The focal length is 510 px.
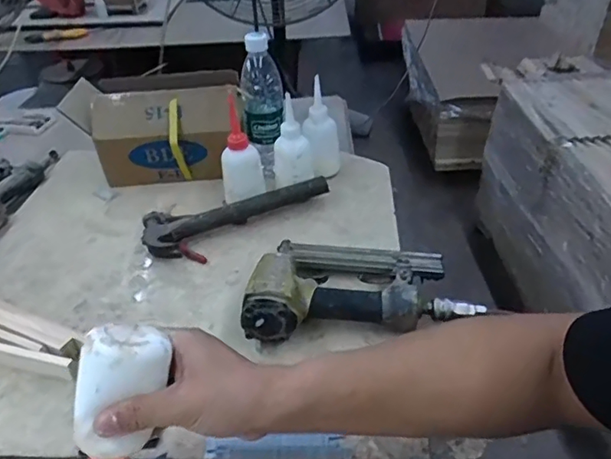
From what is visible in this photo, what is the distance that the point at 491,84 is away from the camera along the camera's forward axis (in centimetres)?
201.7

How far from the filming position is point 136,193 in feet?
2.768

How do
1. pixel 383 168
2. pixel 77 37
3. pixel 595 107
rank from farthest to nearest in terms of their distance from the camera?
pixel 77 37 → pixel 595 107 → pixel 383 168

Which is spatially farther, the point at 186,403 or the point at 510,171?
the point at 510,171

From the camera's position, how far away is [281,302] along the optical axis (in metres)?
0.549

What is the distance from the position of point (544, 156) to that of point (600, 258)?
311mm

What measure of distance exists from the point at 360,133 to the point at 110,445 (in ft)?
7.286

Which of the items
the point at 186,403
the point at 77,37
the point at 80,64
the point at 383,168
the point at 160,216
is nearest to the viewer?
the point at 186,403

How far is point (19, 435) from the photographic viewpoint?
1.671ft

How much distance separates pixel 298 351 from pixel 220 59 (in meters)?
1.313

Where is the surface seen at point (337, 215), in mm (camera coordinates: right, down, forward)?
(47, -21, 753)

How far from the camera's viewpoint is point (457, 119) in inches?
74.41

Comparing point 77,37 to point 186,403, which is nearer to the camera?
point 186,403

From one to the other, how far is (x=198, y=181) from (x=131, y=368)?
0.508 metres

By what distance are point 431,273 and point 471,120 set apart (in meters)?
1.378

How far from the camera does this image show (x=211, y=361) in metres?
0.398

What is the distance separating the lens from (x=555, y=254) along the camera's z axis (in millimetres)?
1201

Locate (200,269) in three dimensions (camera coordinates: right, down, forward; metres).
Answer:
(-0.140, 0.053, 0.687)

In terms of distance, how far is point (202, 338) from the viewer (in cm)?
41.6

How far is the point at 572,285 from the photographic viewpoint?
111.6cm

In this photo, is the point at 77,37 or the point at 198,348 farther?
the point at 77,37

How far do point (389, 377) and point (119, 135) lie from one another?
0.614 m

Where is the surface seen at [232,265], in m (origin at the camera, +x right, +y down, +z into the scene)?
(-0.098, 0.049, 0.690)
